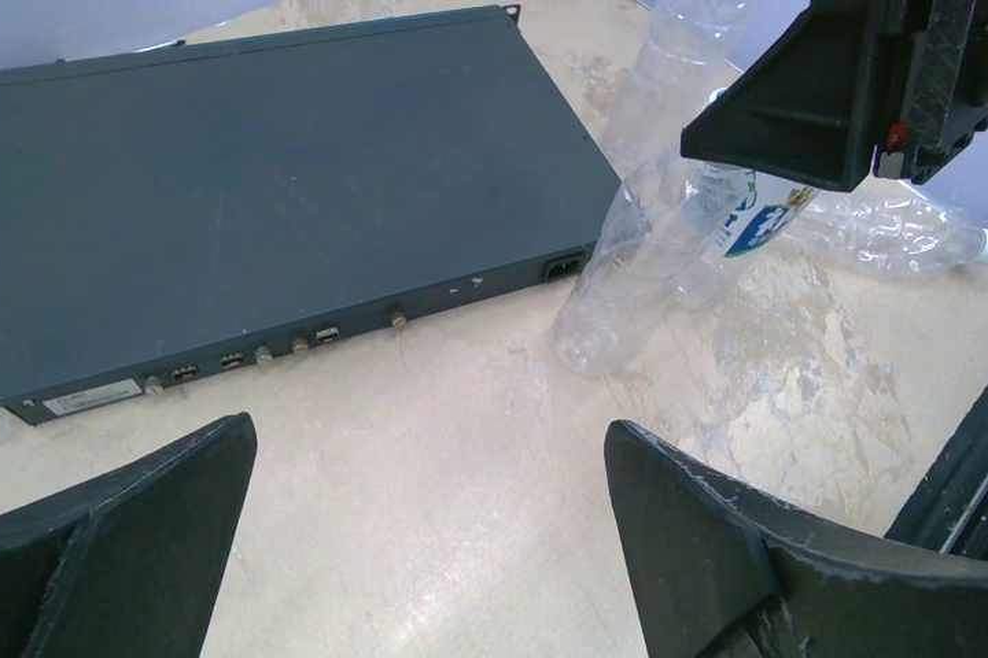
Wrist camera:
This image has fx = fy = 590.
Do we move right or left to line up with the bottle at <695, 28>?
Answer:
right
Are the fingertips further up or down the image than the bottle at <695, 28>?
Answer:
down
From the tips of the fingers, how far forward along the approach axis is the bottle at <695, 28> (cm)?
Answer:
35.2 centimetres
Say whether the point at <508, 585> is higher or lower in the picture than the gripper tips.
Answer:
lower
